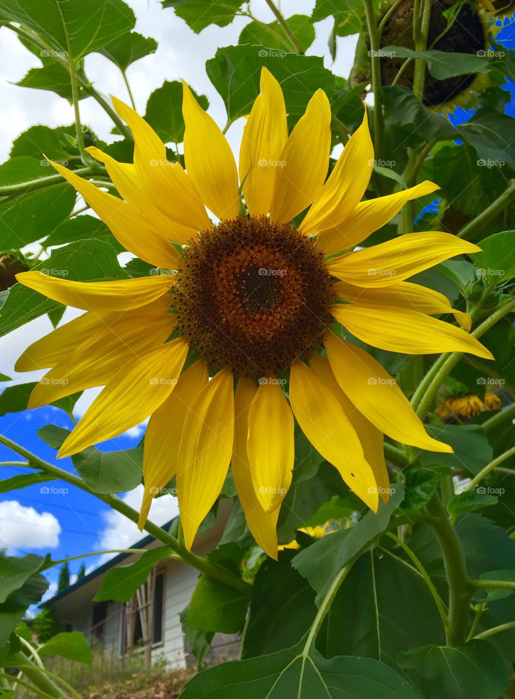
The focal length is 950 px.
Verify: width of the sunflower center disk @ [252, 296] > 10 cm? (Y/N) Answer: N
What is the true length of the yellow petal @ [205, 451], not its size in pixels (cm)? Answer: 8.8 cm
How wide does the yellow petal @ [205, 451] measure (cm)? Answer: 2.5 cm
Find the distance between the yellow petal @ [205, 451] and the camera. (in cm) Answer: 46.2 cm
